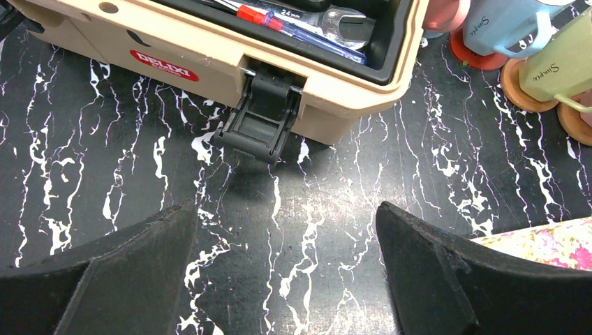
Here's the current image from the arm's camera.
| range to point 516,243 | 37.1 centimeters |
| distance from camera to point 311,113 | 29.8 centimeters |
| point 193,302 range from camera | 33.3 centimeters |
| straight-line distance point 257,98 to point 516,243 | 36.4 centimeters |
